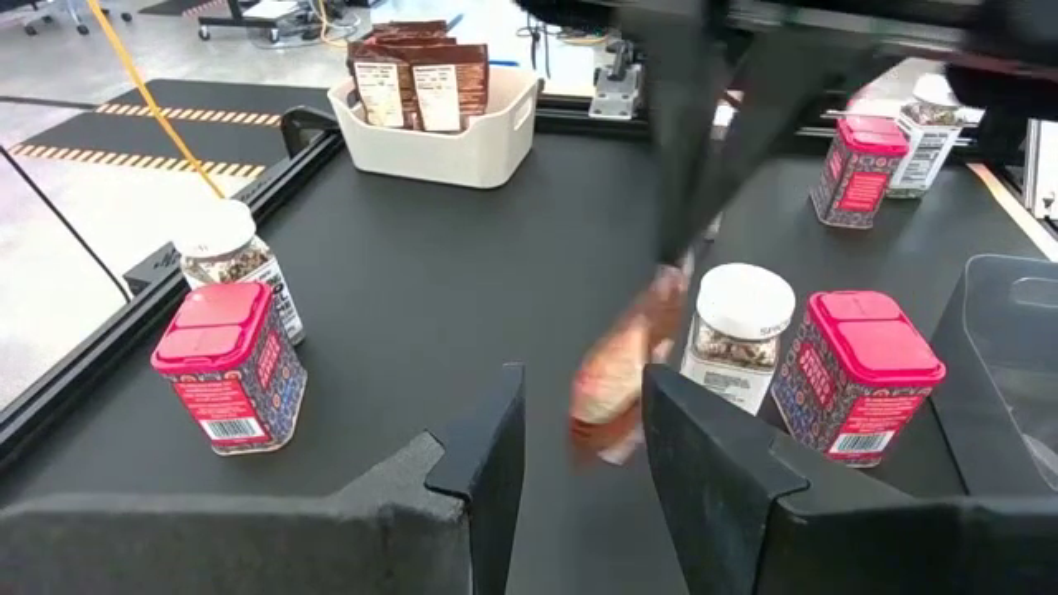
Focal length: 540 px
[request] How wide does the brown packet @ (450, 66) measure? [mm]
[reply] ~69 millimetres
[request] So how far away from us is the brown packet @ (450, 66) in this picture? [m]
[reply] ~0.496 metres
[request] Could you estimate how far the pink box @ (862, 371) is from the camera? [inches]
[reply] ~10.2 inches
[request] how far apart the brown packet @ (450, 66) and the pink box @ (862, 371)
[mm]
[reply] ~419 millimetres
